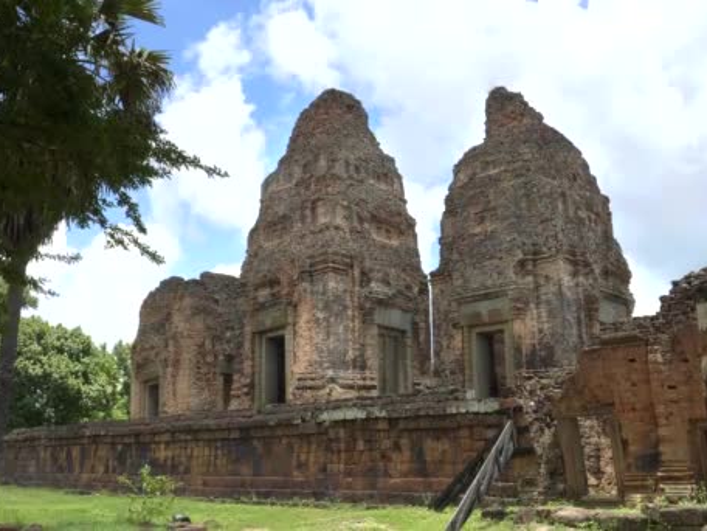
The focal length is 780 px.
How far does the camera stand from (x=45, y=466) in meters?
22.8

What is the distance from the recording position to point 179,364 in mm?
24830

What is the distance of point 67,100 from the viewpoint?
5.19 meters

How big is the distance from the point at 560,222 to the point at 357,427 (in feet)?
28.0

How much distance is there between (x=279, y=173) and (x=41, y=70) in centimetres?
1845

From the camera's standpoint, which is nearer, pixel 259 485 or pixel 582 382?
pixel 582 382

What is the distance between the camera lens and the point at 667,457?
10854mm

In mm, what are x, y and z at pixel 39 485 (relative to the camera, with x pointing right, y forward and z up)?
(-9111, 22786, -6369)

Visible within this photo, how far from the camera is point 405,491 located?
42.2 feet

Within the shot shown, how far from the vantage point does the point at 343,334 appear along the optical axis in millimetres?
20287

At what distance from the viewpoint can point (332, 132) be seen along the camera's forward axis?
22370 millimetres

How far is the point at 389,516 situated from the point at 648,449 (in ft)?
12.6

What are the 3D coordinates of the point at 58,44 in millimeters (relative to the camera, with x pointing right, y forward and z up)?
(-1908, 5070, 1428)

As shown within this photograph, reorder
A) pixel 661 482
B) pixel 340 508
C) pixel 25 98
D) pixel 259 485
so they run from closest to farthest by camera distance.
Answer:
pixel 25 98
pixel 661 482
pixel 340 508
pixel 259 485

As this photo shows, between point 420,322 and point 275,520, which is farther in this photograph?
point 420,322

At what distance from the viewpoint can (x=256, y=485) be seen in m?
15.4

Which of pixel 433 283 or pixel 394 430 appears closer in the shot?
pixel 394 430

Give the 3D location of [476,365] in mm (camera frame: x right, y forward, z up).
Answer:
(3160, 19958, -2563)

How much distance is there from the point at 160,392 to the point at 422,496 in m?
15.0

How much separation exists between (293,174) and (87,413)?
16397 millimetres

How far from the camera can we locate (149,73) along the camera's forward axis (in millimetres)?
11755

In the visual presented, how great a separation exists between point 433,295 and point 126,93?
38.5ft

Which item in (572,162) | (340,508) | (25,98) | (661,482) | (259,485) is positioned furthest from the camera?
(572,162)
